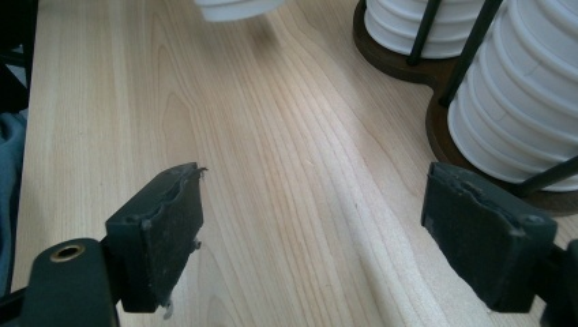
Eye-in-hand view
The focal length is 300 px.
Roughly how far is pixel <269, 170> from pixel <221, 101> in the actual scene? Round it. 7cm.
Guess how far pixel <14, 121> is from the lens. Round it. 26cm.
Is pixel <491, 128> less than 6cm away from where the picture was taken? (Y/N) N.
camera to pixel <269, 170> distance pls
Round it. 19cm.
